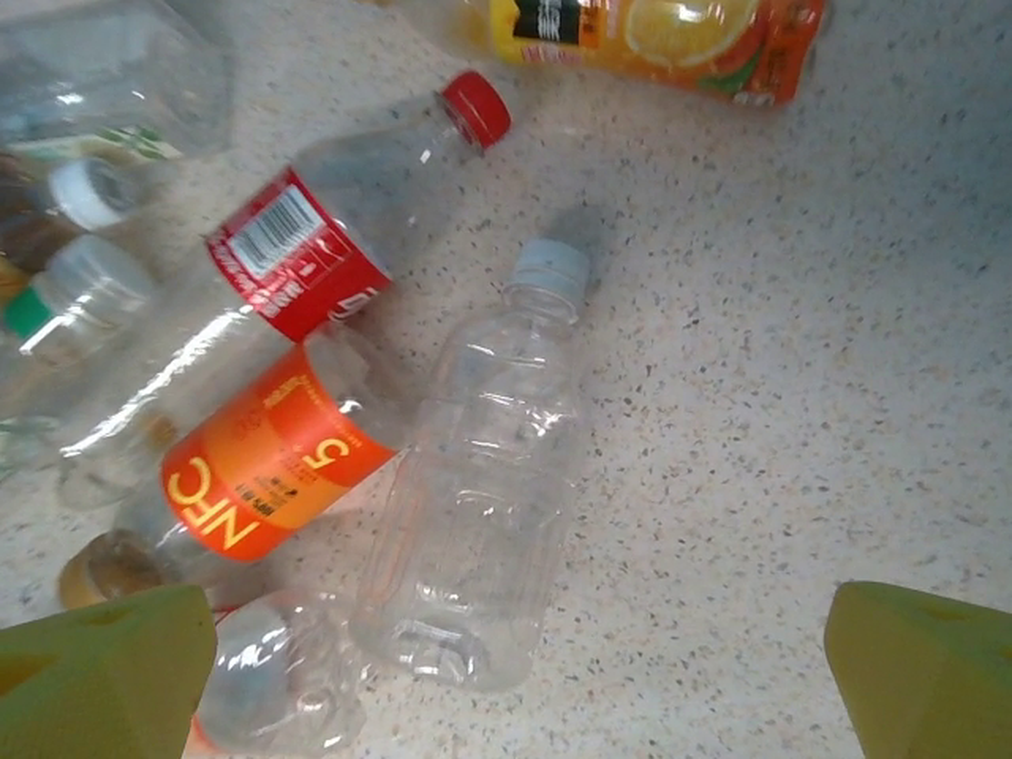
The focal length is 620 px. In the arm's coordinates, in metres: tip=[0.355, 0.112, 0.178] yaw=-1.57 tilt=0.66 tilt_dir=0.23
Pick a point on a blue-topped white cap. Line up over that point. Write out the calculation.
Blue-topped white cap: at (554, 268)
Going straight down, the gripper lands at: (586, 543)
Gap right in the picture ≈ -0.007 m
Gap up in the picture ≈ 0.106 m
Picture right, in the arm's axes = (cos(yaw), sin(yaw)) = (cos(-1.57), sin(-1.57)) = (0.001, -1.000)
Picture up, in the arm's axes = (-sin(yaw), cos(yaw)) = (1.000, 0.001)
Move = gap right · picture right + gap up · picture up = -0.007 · (0.001, -1.000) + 0.106 · (1.000, 0.001) = (0.106, 0.007) m
Goal = tip + move = (0.355, 0.112) + (0.106, 0.007) = (0.461, 0.119) m
Distance to move = √(0.106² + 0.007²) = 0.106 m
Already lined up (within 0.02 m)? 0.106 ≥ 0.02, so no
